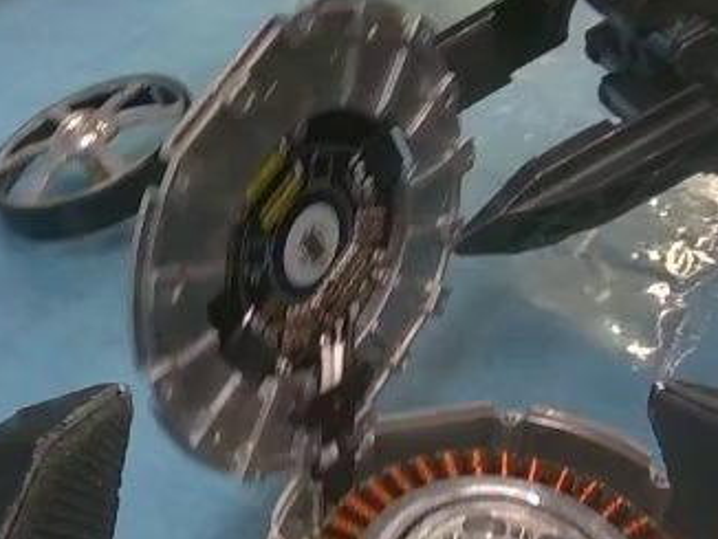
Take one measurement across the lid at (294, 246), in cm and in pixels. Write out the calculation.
Real size ~ 8.7 cm
Endpoints: (208, 462), (391, 4)
Apparent size = sqrt((391 - 208)**2 + (462 - 4)**2) = 493 px
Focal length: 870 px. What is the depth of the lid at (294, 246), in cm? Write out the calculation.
Distance = focal length * real size / apparent size = 870 * 8.7 / 493 = 15.4 cm
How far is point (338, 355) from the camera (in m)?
0.179
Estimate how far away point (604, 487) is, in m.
0.187
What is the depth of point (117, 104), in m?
0.330
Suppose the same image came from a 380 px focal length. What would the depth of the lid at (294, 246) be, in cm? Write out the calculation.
Distance = focal length * real size / apparent size = 380 * 8.7 / 493 = 6.7 cm
